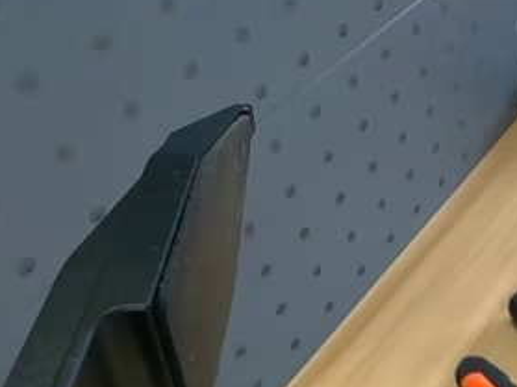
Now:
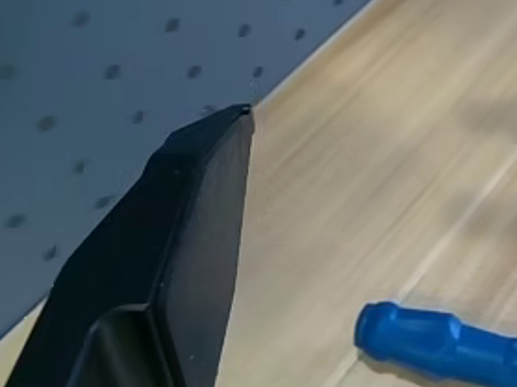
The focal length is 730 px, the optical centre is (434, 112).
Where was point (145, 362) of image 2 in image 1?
on the gripper
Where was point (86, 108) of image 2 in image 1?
out of view
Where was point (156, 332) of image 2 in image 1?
on the gripper
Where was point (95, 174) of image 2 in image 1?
out of view
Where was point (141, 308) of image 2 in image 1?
on the gripper
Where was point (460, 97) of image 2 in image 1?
out of view
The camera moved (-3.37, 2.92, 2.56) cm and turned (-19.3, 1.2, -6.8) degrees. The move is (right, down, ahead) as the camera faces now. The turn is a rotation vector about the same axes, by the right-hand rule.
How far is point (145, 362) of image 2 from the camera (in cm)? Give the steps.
Same point in image 1: it moves with the camera, so can't triangulate
Estimated depth ~ 8.2 cm
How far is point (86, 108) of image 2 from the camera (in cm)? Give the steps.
Same point in image 1: out of view, so can't triangulate
Estimated depth ~ 22.0 cm
